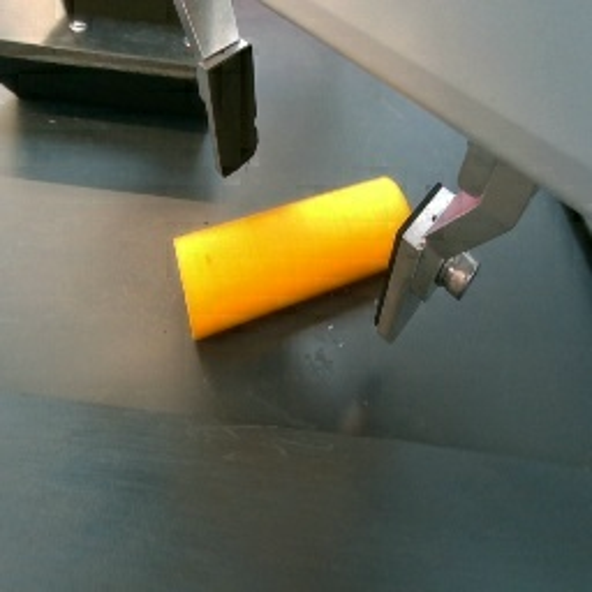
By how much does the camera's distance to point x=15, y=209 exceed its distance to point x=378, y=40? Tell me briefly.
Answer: 10.6 cm more distance.
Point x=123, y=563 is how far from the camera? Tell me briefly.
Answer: About 6.9 cm.
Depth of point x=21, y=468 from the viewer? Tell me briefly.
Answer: Maybe 8.9 cm.
